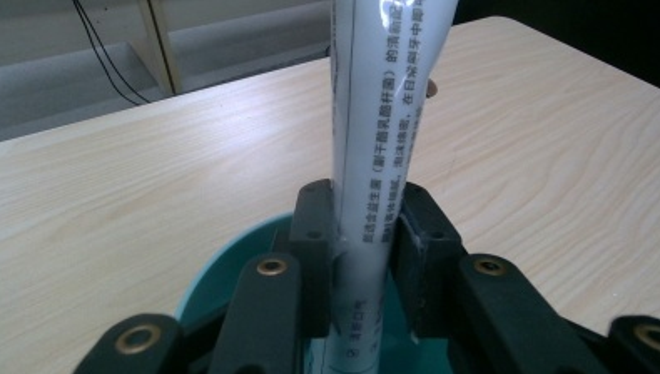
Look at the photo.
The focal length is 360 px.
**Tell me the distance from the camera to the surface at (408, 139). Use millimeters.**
about 80 millimeters

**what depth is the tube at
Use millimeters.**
about 81 millimeters

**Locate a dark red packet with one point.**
There isn't a dark red packet in this view.

